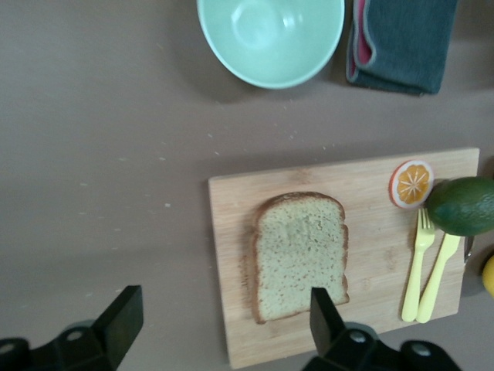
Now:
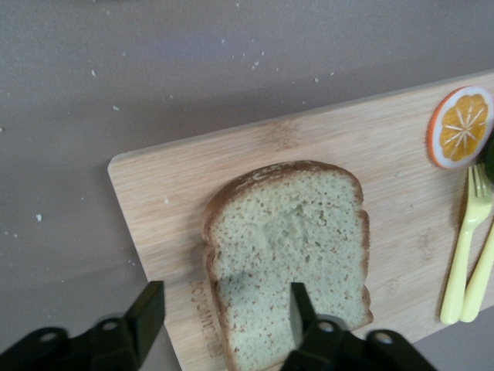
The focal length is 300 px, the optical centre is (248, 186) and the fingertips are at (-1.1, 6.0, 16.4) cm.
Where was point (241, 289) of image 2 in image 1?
[269, 260]
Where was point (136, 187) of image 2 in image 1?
[221, 194]
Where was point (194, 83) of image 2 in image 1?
[258, 144]
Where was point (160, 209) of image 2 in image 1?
[232, 208]
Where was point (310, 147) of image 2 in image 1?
[317, 184]
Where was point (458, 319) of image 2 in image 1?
[415, 319]
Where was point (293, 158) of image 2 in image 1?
[306, 190]
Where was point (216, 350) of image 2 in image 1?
[246, 304]
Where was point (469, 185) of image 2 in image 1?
[418, 221]
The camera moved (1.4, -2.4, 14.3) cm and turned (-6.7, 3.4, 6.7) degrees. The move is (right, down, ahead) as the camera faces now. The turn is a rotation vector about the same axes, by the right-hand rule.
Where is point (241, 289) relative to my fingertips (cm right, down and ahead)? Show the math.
Same point in image 1: (269, 260)
Lens distortion: small
With the camera's turn undone = (269, 260) rotated by (6.7, -3.4, -6.7) degrees = (257, 222)
Shift in y = 222 - 289 = -67 px
Pixels from centre = 222 - 186 = 36 px
Depth = (focal length · move down - pixels from centre · move ahead) / shift = (300 · (-2.4) - 36 · 14.3) / (-67) = (-720 - 514.8) / (-67) = -1234.8 / (-67) = 18.4 cm
Right of the camera = (x - centre x) · depth / focal length = (241 - 248) · 18.4 / 300 = -0.4 cm
Down from the camera = (y - centre y) · depth / focal length = (289 - 186) · 18.4 / 300 = 6.3 cm
Offset = (right, down, depth) - fingertips = (-0.4, 6.3, 18.4) - (-1.1, 6.0, 16.4) = (0.7, 0.3, 2.0) cm
If I closed now, would that point be between the fingertips? no
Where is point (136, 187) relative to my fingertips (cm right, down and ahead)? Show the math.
Same point in image 1: (221, 194)
Lens distortion: small
With the camera's turn undone = (221, 194) rotated by (6.7, -3.4, -6.7) degrees = (202, 163)
Shift in x = 202 - 136 = 66 px
Pixels from centre = 202 - 248 = -46 px
Depth = (focal length · move right - pixels from centre · move ahead) / shift = (300 · 1.4 - (-46) · 14.3) / 66 = (420 - (-657.8)) / 66 = 1077.8 / 66 = 16.3 cm
Right of the camera = (x - centre x) · depth / focal length = (136 - 248) · 16.3 / 300 = -6.1 cm
Down from the camera = (y - centre y) · depth / focal length = (187 - 186) · 16.3 / 300 = 0.1 cm
Offset = (right, down, depth) - fingertips = (-6.1, 0.1, 16.3) - (-1.1, 6.0, 16.4) = (-5.0, -5.9, -0.1) cm
If I closed now, would that point be between the fingertips? no
